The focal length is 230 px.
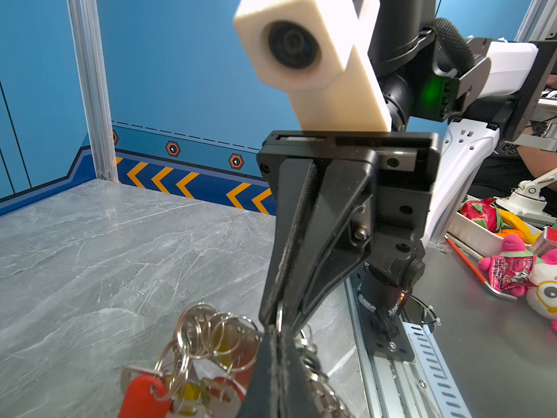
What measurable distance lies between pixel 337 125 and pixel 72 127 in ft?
2.589

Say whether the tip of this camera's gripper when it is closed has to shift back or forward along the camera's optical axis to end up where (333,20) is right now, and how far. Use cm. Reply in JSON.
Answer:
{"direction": "back", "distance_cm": 2.2}

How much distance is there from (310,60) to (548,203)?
147.1cm

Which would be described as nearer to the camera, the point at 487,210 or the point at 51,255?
the point at 51,255

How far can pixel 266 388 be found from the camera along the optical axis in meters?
0.064

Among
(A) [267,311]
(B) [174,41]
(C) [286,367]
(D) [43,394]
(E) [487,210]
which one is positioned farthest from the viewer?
(E) [487,210]

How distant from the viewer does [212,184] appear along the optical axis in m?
0.732

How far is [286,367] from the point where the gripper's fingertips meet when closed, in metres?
0.025

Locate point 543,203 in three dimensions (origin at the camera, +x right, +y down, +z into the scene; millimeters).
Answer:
(1042, -22, 920)

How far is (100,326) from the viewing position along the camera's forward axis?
317 millimetres

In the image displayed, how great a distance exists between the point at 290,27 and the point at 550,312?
0.691 meters

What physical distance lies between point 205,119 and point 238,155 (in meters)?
0.129

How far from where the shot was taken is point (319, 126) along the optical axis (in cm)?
14.1

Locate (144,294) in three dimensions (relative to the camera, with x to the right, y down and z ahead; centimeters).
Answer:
(-21.2, 12.6, 37.2)

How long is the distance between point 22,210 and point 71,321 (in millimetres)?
358

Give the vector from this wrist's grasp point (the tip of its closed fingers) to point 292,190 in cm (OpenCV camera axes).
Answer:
(0.8, -5.9, 2.8)

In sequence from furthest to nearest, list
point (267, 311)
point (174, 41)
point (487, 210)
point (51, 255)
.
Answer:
point (487, 210) → point (174, 41) → point (51, 255) → point (267, 311)

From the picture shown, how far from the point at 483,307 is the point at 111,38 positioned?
3.469 ft

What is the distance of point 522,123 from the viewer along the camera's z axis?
32.9cm

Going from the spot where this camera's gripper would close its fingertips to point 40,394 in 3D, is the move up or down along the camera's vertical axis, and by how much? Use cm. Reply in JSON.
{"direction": "down", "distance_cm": 13.2}

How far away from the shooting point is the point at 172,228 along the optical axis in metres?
0.534

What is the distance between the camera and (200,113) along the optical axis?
2.143 feet

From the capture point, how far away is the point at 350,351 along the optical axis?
0.348 metres

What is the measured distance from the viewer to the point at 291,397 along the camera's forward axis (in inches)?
2.40

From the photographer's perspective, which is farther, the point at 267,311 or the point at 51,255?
the point at 51,255

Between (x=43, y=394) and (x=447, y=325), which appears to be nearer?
(x=43, y=394)

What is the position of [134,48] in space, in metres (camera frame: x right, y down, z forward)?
(-0.380, -0.395, 0.609)
